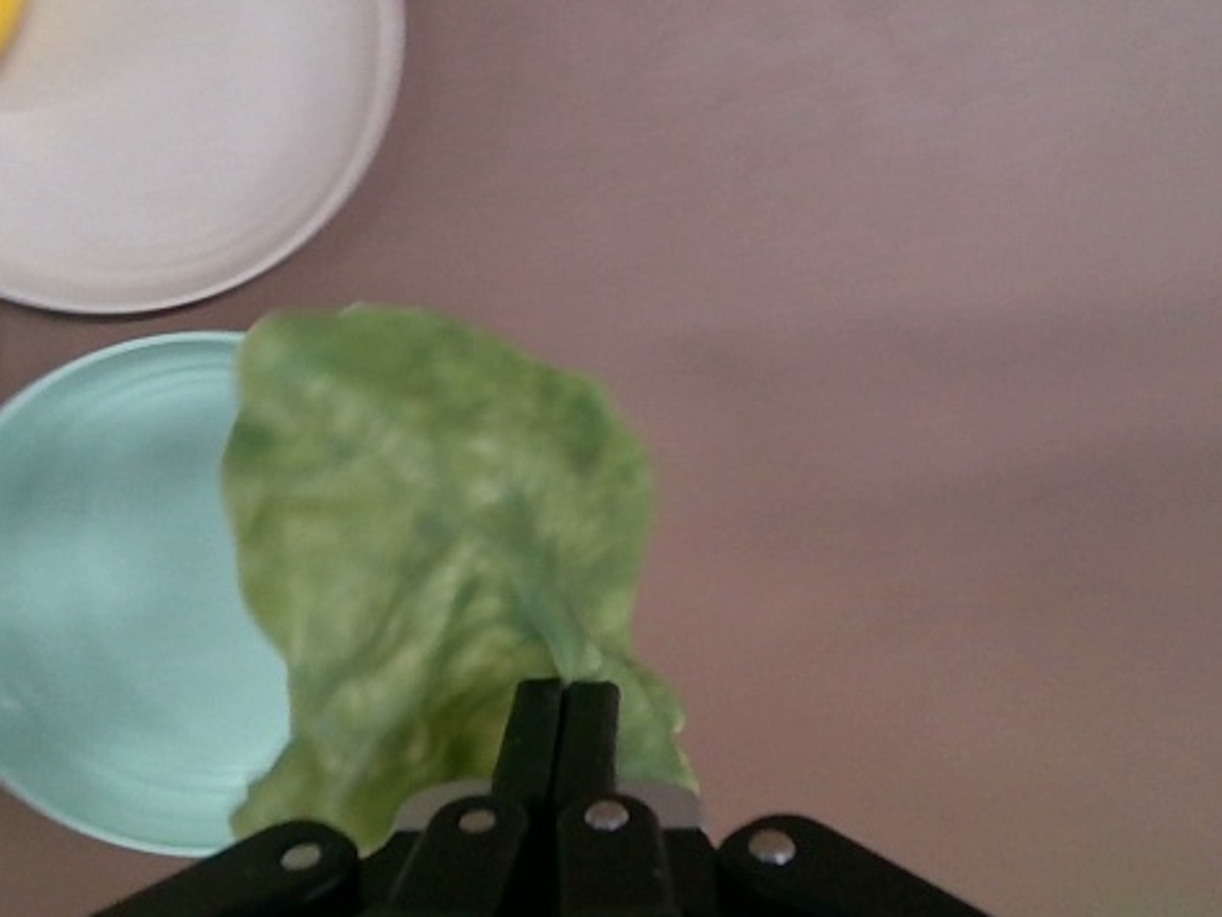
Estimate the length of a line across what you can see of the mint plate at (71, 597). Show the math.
Real size: about 17.2 cm
Opposite edges: (63, 366), (124, 846)
Size in pixels = sqrt((124 - 63)^2 + (846 - 366)^2) = 484 px
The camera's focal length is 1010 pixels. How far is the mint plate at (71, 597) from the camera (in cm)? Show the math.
Distance from the camera = focal length * real size / size in pixels = 1010 * 17.2 / 484 = 35.9 cm
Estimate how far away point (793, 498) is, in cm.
40.7
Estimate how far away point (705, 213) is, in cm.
38.8
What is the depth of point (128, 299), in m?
0.339
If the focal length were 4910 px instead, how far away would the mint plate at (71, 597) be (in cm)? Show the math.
Distance from the camera = focal length * real size / size in pixels = 4910 * 17.2 / 484 = 174.5 cm
